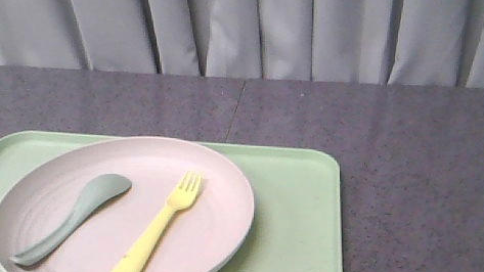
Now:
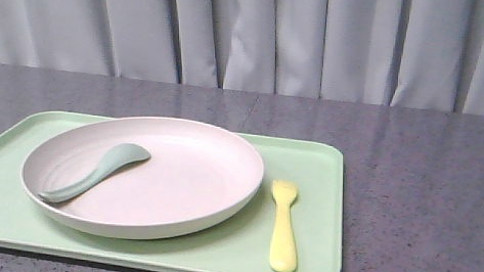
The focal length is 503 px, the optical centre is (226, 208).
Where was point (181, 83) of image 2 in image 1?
[160, 73]
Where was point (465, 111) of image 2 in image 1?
[469, 85]
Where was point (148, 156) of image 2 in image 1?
[129, 186]
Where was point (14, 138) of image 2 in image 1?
out of view
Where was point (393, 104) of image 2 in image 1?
[391, 82]
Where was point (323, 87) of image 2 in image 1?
[314, 68]
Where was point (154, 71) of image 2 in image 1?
[129, 61]
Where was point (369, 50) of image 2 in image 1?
[363, 26]
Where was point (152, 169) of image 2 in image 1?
[134, 203]
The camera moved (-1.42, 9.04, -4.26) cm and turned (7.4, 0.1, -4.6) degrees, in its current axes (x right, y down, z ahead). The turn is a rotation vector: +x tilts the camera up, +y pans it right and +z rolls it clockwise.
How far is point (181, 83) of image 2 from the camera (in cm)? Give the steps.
Match in image 1: (160, 73)
Lens distortion: small
Corrected for the turn = (160, 73) rotated by (-7.4, -0.1, 4.6) degrees = (169, 136)
Disparity in y = 136 - 83 = 53 px
Pixels from centre = 136 - 208 = -72 px
Depth = (focal length * move down - pixels from centre * move ahead) / disparity = (503 * 9.04 - (-72) * (-4.26)) / 53 = (4547.12 - 306.72) / 53 = 4240.4 / 53 = 80.0 cm
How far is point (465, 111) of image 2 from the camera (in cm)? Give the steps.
Match in image 1: (469, 85)
Lens distortion: small
Corrected for the turn = (469, 85) rotated by (-7.4, -0.1, 4.6) degrees = (469, 171)
Disparity in y = 171 - 111 = 60 px
Pixels from centre = 171 - 208 = -37 px
Depth = (focal length * move down - pixels from centre * move ahead) / disparity = (503 * 9.04 - (-37) * (-4.26)) / 60 = (4547.12 - 157.62) / 60 = 4389.5 / 60 = 73.2 cm
